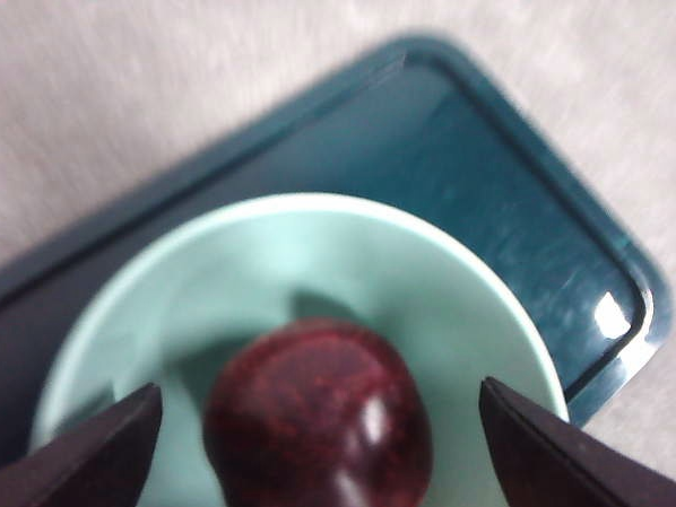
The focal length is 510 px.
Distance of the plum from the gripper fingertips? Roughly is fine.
10 mm
